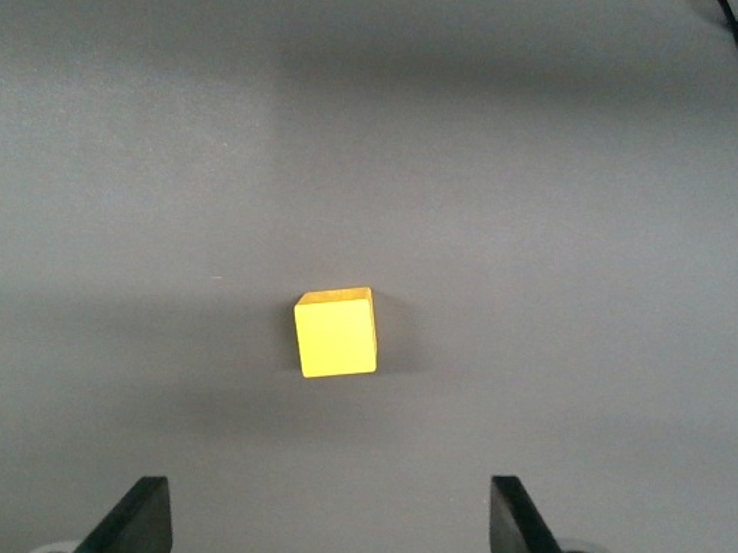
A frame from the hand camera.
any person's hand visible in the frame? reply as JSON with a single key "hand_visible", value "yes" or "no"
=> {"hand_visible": "no"}
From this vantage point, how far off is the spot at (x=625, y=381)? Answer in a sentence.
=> The spot at (x=625, y=381) appears at a camera distance of 16.2 in.
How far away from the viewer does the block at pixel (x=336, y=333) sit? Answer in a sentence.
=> The z-distance from the camera to the block at pixel (x=336, y=333) is 14.0 in.
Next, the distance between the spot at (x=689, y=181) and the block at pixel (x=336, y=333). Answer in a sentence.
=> In the real scene, the spot at (x=689, y=181) and the block at pixel (x=336, y=333) are separated by 10.7 in, point to point.
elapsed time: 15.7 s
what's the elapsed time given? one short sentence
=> The elapsed time is 15.7 s.
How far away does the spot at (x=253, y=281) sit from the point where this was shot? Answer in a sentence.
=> The spot at (x=253, y=281) is at a depth of 15.9 in.
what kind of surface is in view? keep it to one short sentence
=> It's a plain, smooth grey surface.
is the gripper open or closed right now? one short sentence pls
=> The gripper is open.
